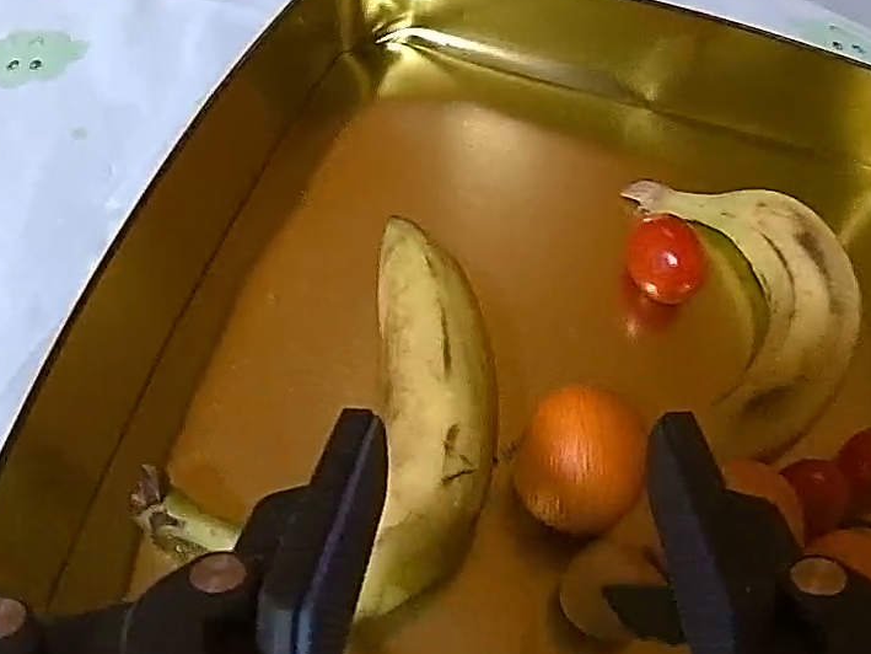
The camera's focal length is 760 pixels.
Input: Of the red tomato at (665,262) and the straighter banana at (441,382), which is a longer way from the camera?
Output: red tomato
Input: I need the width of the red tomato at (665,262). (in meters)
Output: 0.026
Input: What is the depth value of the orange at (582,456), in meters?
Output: 0.185
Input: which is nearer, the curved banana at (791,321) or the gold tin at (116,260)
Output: gold tin
